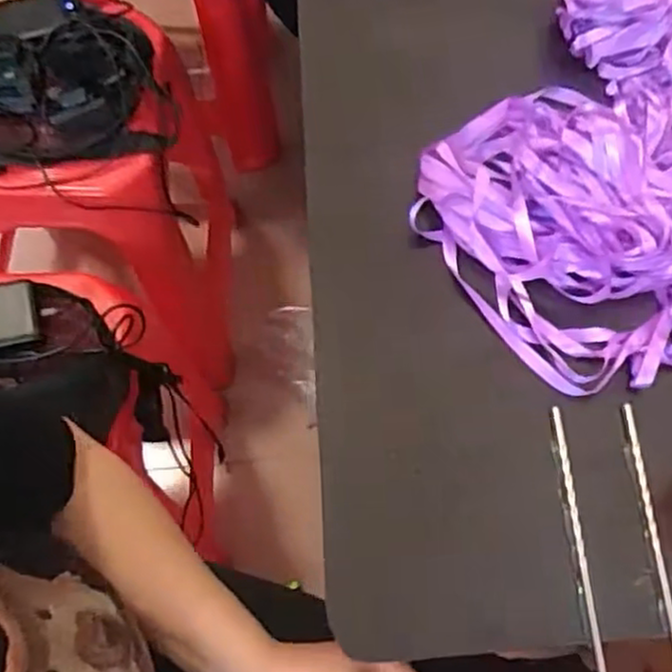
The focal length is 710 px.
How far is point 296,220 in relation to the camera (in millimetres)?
1415

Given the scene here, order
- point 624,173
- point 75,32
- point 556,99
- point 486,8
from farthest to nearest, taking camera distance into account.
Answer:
point 75,32 > point 486,8 > point 556,99 > point 624,173

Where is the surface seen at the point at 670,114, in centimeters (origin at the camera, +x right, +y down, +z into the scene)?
(25.8, -16.9, 54.2)

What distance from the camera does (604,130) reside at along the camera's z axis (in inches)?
19.63

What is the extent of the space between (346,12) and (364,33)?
0.03 meters

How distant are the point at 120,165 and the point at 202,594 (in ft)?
2.02

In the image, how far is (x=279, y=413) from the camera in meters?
1.26

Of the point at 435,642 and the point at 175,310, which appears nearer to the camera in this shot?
the point at 435,642

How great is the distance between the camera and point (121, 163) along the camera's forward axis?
2.927 feet

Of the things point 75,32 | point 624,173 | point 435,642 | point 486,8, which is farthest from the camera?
point 75,32

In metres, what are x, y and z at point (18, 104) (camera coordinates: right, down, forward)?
(-0.380, -0.275, 0.927)

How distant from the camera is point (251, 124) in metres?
1.52

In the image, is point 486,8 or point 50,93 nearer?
point 486,8

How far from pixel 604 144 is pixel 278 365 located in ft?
2.76

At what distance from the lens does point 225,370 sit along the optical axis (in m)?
1.22

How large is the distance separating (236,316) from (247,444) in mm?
224

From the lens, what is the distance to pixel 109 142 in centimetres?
92.9

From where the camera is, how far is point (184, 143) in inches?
54.30

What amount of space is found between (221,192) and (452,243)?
38.87 inches

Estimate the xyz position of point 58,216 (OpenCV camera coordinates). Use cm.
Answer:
(-33.7, -14.2, 92.0)

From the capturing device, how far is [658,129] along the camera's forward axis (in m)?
0.53

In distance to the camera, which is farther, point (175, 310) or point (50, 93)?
point (175, 310)

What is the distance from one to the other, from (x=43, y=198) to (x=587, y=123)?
656 mm
